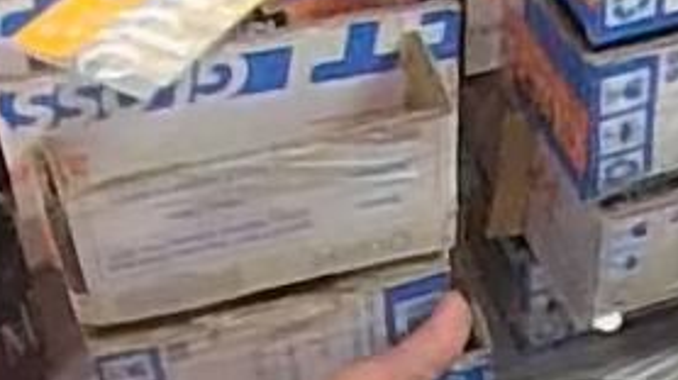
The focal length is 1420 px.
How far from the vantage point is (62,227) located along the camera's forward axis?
52.1cm

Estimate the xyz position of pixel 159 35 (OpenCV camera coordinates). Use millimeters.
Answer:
(-71, -61, 563)

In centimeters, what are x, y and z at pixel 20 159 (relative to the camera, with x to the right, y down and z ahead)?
(-12.6, -1.2, 56.2)

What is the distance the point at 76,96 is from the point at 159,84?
1.50 inches

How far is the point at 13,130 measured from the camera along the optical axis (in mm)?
566

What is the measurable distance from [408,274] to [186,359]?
99 millimetres

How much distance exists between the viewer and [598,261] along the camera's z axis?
2.049 feet

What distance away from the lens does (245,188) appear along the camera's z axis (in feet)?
1.725

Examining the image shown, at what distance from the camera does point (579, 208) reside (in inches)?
24.35

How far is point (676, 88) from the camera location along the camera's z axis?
57.5 centimetres

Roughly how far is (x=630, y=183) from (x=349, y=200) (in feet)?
0.441

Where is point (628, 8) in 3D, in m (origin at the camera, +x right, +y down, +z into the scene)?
(0.110, -0.069, 0.547)

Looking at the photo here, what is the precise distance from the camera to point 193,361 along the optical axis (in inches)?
23.23

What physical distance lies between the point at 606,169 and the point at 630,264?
0.059m

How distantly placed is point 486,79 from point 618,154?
0.344 feet

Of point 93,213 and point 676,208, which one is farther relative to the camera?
point 676,208

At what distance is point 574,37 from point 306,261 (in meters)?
0.142

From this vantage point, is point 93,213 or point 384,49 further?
point 384,49

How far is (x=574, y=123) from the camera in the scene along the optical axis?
588 mm

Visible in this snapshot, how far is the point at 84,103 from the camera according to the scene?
559 millimetres
